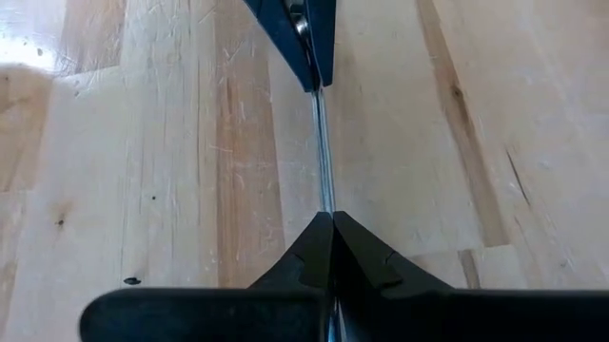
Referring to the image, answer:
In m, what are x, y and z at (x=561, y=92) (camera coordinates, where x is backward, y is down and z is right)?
(-0.119, -0.032, 0.100)

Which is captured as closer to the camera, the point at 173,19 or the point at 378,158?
the point at 378,158

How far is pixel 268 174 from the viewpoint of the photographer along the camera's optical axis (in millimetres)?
129

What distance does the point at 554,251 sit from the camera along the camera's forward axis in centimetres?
10.5

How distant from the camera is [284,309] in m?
0.04

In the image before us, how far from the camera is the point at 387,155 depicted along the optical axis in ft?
0.41

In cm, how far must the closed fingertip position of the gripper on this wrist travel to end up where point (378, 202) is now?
2.1

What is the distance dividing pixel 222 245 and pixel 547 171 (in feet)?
0.42

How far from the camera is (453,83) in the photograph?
0.417 ft

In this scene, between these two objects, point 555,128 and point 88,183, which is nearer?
point 555,128

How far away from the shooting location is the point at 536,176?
0.11 meters

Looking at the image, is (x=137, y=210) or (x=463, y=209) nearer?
(x=463, y=209)

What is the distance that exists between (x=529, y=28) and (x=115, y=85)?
0.635ft

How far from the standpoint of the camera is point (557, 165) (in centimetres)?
11.2

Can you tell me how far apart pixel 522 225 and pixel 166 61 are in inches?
6.76

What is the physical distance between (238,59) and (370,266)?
4.71 inches

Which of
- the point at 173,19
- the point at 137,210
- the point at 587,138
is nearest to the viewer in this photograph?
the point at 587,138

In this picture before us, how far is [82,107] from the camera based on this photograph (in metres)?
0.15

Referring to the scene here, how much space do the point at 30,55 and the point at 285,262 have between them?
0.20 metres

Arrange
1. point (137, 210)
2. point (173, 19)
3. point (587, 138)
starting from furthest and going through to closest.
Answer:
point (173, 19)
point (137, 210)
point (587, 138)

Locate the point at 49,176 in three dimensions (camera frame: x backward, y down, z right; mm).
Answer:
(-147, 1, -124)

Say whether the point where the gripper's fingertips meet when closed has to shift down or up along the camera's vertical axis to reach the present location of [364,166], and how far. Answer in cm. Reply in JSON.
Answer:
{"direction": "up", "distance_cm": 2.2}

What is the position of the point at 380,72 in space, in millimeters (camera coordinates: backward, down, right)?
(-134, -44, 32)

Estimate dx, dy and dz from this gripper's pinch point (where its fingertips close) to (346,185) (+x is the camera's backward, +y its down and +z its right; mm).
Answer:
(-13, -14, 6)

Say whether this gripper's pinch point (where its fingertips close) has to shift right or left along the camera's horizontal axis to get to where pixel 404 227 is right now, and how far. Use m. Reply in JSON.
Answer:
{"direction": "right", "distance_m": 0.027}

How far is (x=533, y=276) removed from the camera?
104 millimetres

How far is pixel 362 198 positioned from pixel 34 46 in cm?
20.0
